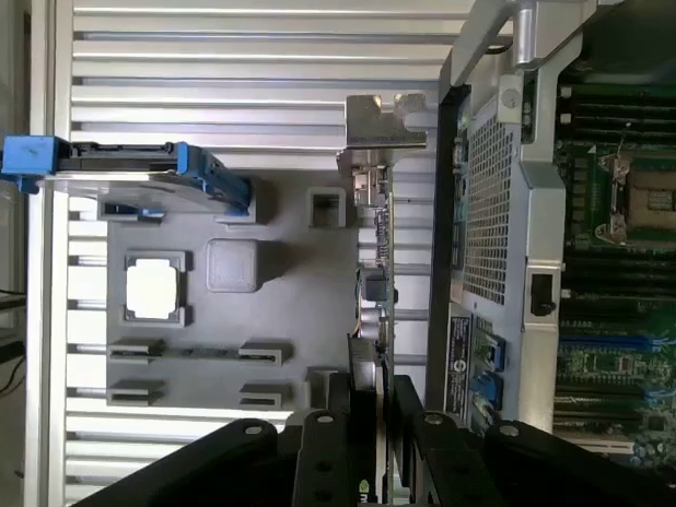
The z-distance from the camera to the computer case near (542, 250) is 20 centimetres.
Of pixel (120, 166) and pixel (669, 105), the more distant from the viewpoint is pixel (669, 105).
Of pixel (671, 90) and pixel (517, 51), the one farther from the camera is pixel (671, 90).
Along the camera's viewing axis, pixel (276, 62) is 37 centimetres out.
The depth of pixel (609, 382) is 34 centimetres.
A straight line from pixel (276, 62) to the computer case near (542, 250) would be 28 centimetres long.
From the lens, pixel (260, 364) is about 35 centimetres away.
